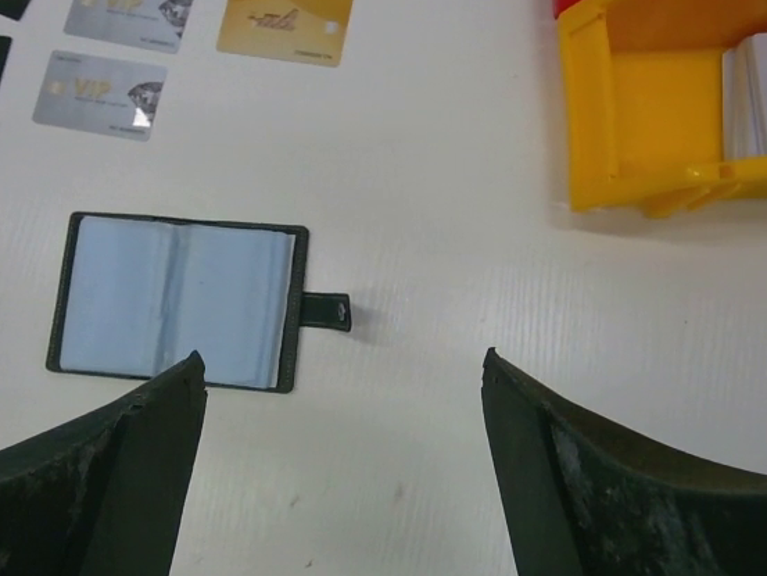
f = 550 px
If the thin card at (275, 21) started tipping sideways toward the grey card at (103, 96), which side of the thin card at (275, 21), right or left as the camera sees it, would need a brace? Left.
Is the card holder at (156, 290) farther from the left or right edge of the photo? Right.
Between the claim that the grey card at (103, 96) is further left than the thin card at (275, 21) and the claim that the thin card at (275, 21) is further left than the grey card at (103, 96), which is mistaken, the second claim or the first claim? The second claim.
